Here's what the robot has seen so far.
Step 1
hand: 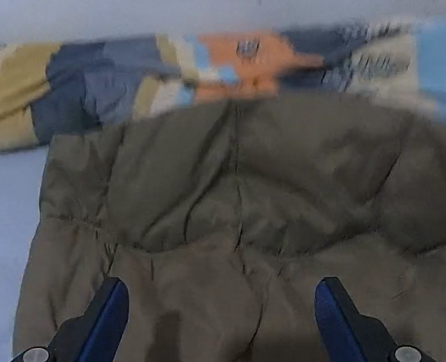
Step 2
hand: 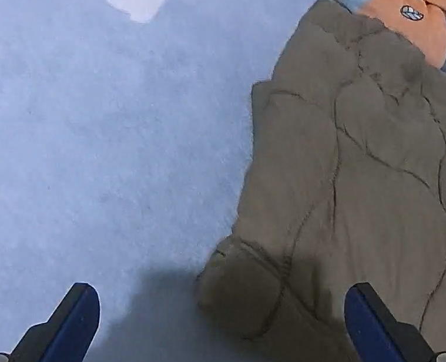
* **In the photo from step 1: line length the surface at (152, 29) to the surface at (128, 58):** 41.0 cm
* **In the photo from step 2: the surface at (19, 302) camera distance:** 15.9 cm
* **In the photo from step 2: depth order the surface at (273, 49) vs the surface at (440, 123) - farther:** the surface at (273, 49)
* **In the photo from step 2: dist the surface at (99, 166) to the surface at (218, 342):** 12.9 cm
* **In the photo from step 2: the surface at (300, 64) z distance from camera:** 22.9 cm
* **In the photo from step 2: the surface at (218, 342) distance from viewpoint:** 19.3 cm
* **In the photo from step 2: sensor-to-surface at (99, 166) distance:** 21.8 cm
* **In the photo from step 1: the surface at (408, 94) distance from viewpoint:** 61.1 cm
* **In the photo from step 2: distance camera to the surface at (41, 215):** 18.8 cm
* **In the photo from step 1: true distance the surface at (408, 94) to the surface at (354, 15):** 49.6 cm
